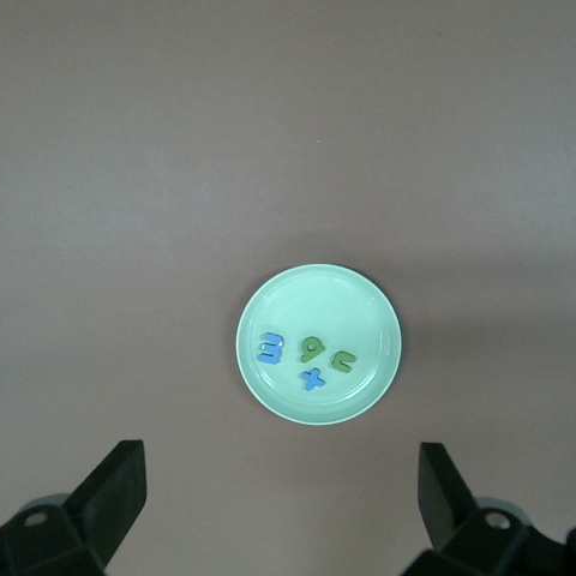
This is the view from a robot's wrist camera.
- range to the green plate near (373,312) (meters): 0.579
- left or right from the jaws to the green plate: right
